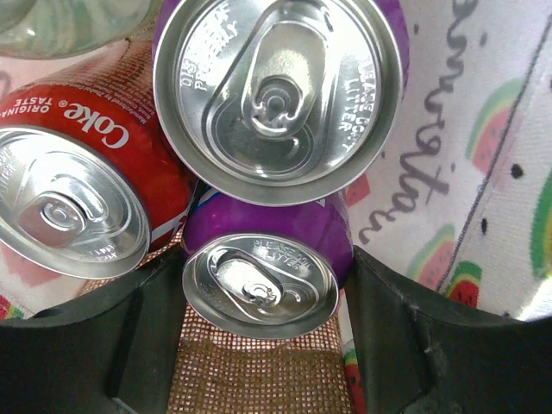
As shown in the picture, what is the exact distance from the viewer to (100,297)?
0.09 meters

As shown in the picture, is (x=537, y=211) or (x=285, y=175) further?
(x=285, y=175)

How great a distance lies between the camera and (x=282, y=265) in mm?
109

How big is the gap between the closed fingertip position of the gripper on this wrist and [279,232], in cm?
4.9

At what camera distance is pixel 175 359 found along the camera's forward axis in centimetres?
11.9

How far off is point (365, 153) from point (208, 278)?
2.62 inches

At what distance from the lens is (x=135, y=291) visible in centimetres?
9.1

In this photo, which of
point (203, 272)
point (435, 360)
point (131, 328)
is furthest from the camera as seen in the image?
point (203, 272)

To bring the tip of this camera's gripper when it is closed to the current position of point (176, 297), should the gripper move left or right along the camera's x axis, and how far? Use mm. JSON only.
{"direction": "left", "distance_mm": 32}

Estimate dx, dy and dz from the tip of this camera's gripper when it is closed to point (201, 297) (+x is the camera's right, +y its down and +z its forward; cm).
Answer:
(-2.3, 1.3, -2.7)

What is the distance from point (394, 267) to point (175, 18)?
0.329ft

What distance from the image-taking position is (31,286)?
13.1 cm

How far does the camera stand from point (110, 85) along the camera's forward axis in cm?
9.0

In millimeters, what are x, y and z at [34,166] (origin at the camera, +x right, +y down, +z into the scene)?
(-62, -11, 88)

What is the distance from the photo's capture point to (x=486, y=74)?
8.2 centimetres

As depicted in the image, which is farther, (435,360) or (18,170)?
(18,170)

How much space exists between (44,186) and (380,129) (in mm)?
89

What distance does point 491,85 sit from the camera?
80mm

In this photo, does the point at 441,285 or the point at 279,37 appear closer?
the point at 279,37

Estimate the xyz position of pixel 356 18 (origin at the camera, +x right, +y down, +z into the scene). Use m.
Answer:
(0.017, -0.039, 0.068)

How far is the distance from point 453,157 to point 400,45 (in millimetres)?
39

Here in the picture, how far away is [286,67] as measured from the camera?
7.2 cm

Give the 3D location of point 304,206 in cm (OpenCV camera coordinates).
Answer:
(1.0, -0.1, 10.7)

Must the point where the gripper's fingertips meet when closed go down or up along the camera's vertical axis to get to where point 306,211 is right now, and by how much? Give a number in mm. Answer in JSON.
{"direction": "up", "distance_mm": 18}

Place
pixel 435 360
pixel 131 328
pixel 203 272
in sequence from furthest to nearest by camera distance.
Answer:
pixel 203 272 → pixel 131 328 → pixel 435 360

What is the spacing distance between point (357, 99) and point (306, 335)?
0.282ft
